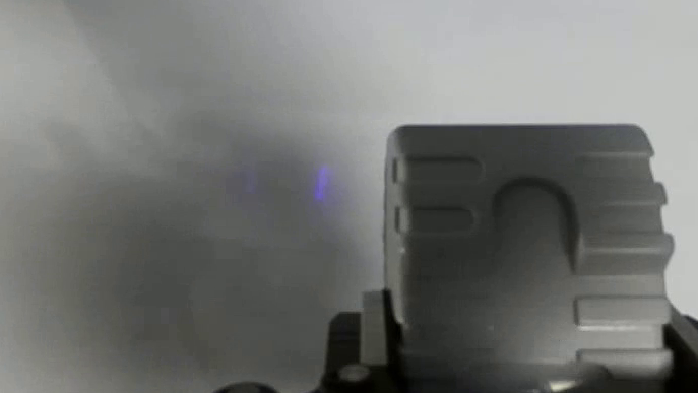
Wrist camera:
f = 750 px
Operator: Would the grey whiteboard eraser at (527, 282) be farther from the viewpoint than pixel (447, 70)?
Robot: nope
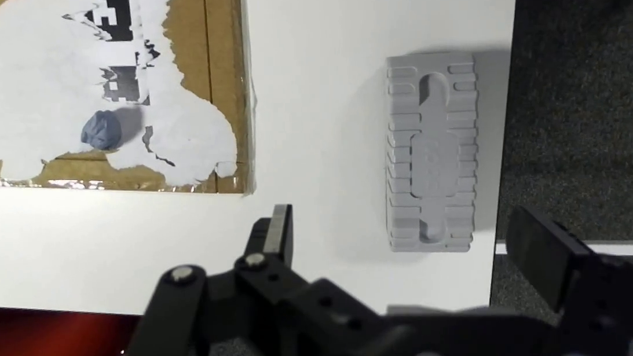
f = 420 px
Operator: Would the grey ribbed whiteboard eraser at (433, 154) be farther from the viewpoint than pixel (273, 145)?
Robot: nope
